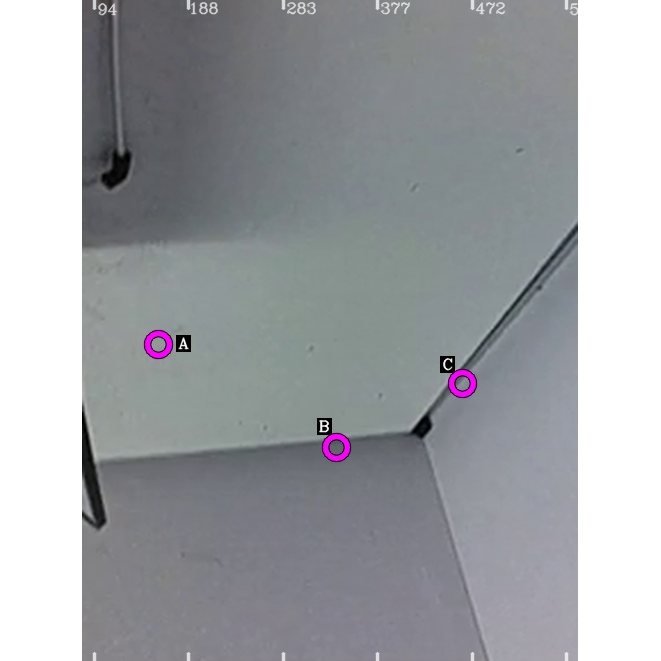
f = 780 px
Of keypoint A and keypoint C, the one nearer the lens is keypoint A.
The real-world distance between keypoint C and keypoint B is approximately 17.7 cm.
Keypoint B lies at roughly 94.6 cm from the camera.
